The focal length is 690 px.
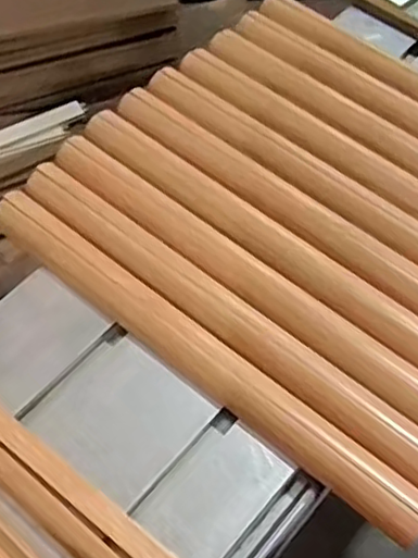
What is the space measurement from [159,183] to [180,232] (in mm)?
75

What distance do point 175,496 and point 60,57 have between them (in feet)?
4.815

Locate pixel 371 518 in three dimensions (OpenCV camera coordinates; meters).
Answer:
(0.146, 0.215, 0.598)

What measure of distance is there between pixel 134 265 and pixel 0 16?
50.24 inches

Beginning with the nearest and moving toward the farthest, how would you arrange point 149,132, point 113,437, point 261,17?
point 113,437
point 149,132
point 261,17

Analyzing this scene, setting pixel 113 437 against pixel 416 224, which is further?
pixel 416 224

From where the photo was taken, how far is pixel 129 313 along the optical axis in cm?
70.9

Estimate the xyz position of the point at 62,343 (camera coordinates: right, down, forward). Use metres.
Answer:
(-0.151, 0.067, 0.721)

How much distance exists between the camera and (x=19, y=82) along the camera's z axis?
184.7 centimetres

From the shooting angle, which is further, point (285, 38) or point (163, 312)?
point (285, 38)

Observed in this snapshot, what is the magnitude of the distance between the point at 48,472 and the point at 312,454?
9.42 inches

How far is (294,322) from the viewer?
699 millimetres

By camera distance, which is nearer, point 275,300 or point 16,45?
point 275,300

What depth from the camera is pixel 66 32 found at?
1.807 metres

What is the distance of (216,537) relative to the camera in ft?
1.993

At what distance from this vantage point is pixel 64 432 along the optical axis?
666mm

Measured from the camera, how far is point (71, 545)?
1.939 feet

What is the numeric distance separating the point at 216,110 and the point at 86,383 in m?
0.372

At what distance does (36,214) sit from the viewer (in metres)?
0.778

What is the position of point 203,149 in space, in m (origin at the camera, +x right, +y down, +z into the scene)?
(-0.005, -0.150, 0.821)

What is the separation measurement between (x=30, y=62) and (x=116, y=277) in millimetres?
1274

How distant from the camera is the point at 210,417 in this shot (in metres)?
0.677

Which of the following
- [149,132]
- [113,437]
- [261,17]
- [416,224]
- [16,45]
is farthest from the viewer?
[16,45]
